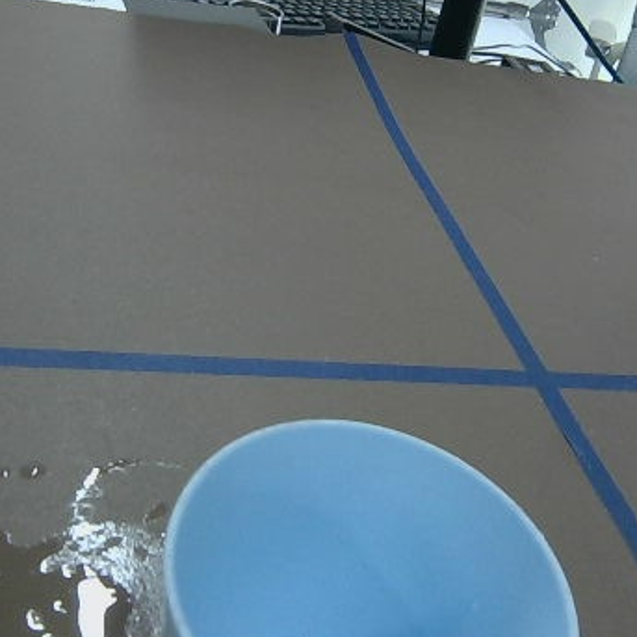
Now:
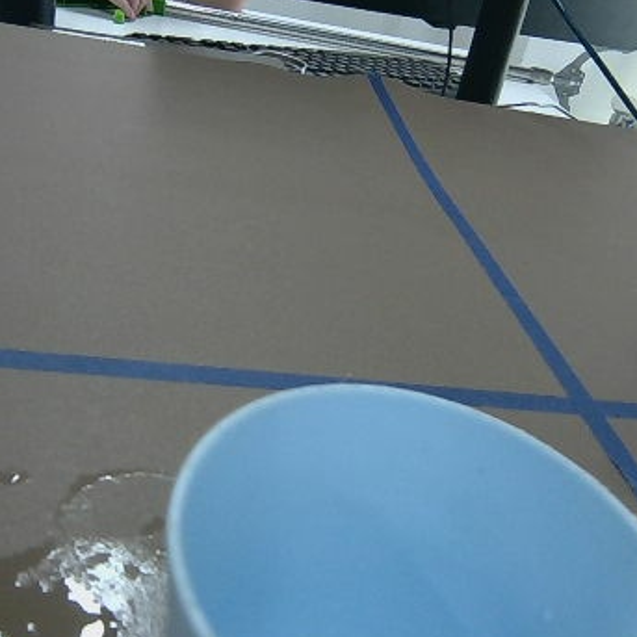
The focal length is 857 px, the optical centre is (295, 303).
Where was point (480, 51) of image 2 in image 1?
[453, 5]
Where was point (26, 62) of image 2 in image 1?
[9, 36]
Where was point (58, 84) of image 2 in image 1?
[41, 60]
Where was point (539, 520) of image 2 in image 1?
[476, 529]
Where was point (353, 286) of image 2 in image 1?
[330, 268]
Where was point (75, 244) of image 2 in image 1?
[70, 236]
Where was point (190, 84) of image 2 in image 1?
[169, 53]
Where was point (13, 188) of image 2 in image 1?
[8, 179]
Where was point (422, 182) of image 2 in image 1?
[395, 152]
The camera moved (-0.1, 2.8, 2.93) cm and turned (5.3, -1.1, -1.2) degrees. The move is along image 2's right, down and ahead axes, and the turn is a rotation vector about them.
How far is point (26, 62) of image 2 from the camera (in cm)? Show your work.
In image 1: (9, 36)
Lens distortion: small
With the camera's turn undone = (9, 36) rotated by (-5.3, 1.1, 1.2) degrees = (38, 117)
Disparity in y = 117 - 62 = 55 px
Pixels from centre = 117 - 303 = -186 px
Depth = (focal length × move down - pixels from centre × move ahead) / disparity = (857 × 2.8 - (-186) × 2.93) / 55 = (2399.6 - (-544.98)) / 55 = 2944.58 / 55 = 53.5 cm
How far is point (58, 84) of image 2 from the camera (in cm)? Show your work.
In image 1: (41, 60)
Lens distortion: small
With the camera's turn undone = (41, 60) rotated by (-5.3, 1.1, 1.2) degrees = (68, 140)
Disparity in y = 140 - 84 = 56 px
Pixels from centre = 140 - 303 = -163 px
Depth = (focal length × move down - pixels from centre × move ahead) / disparity = (857 × 2.8 - (-163) × 2.93) / 56 = (2399.6 - (-477.59)) / 56 = 2877.19 / 56 = 51.4 cm
